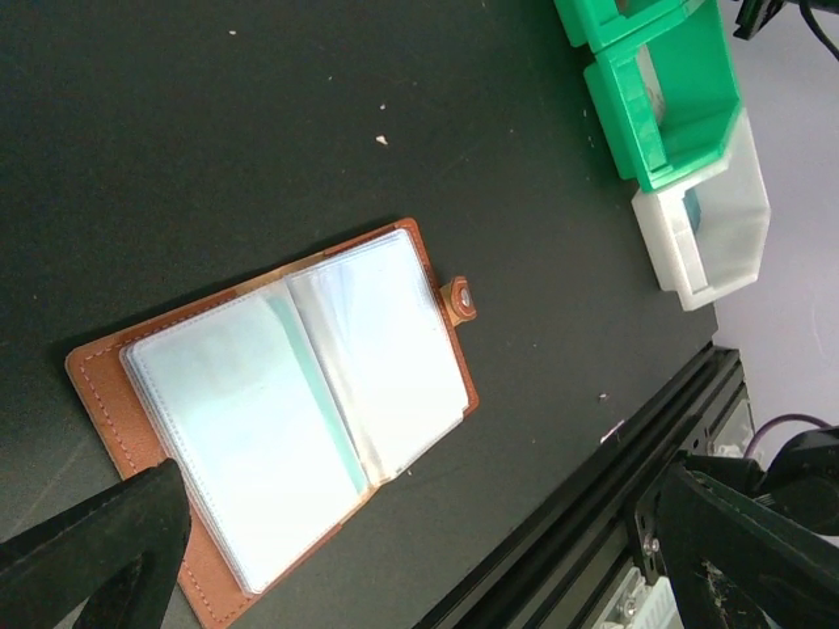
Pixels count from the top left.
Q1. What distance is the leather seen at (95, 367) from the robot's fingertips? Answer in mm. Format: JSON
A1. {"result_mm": 115}

